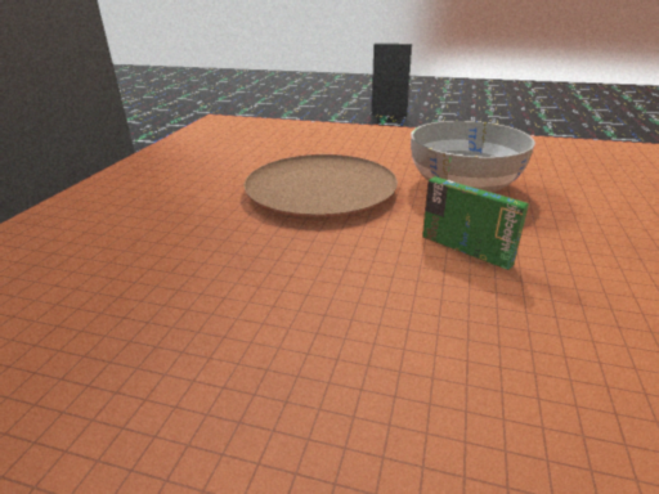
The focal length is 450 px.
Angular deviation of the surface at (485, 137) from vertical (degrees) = 9
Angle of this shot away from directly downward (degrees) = 59
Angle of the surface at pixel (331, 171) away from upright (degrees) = 88
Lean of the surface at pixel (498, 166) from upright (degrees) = 4
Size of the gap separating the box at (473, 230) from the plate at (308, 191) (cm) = 4.7
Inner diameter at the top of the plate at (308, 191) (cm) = 13.5
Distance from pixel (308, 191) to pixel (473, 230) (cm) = 16.0
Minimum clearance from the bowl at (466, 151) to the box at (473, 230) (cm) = 4.7
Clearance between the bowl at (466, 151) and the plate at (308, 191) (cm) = 1.9
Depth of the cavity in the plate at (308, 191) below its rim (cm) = 0.9
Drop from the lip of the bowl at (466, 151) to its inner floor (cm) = 4.5
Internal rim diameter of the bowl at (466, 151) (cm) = 9.9
